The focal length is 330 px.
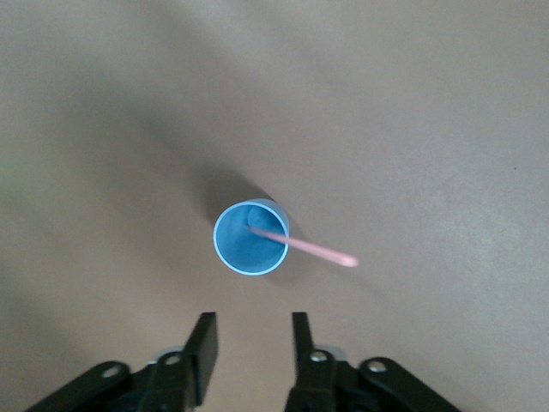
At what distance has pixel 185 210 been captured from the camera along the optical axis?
45.2 cm

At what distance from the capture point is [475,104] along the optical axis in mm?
381

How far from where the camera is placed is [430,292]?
1.392ft

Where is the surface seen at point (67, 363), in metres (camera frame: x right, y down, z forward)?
(-0.338, 0.252, 0.531)

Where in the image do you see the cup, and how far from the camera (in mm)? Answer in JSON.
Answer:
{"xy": [250, 239], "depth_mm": 419}

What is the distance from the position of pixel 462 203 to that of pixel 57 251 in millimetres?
566

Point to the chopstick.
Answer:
(317, 251)

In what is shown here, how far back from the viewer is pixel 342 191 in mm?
420

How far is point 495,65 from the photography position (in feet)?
1.22

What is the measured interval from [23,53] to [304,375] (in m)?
0.55

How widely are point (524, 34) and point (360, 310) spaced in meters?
0.37

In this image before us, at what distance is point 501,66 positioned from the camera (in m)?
0.37

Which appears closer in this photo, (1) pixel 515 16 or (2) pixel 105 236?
(1) pixel 515 16

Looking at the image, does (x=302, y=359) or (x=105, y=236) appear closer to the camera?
(x=302, y=359)

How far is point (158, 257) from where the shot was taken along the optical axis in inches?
18.62

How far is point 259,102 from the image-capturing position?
1.357 ft

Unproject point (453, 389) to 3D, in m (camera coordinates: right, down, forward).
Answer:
(0.237, 0.244, 0.440)

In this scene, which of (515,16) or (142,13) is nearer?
(515,16)

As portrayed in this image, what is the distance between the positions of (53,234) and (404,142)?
506 mm
